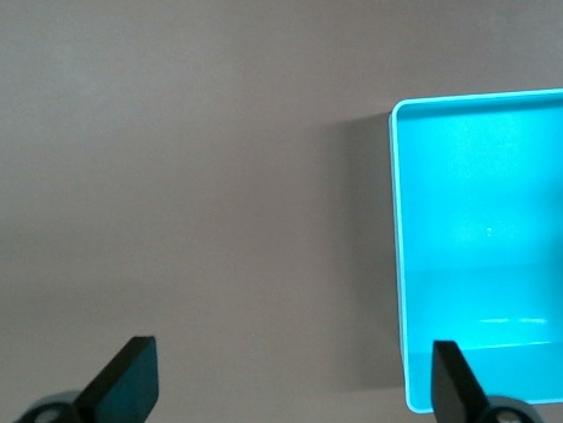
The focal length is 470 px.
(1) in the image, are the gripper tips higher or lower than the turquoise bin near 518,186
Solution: Lower.
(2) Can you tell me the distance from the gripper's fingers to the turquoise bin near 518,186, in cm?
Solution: 43.9 cm.
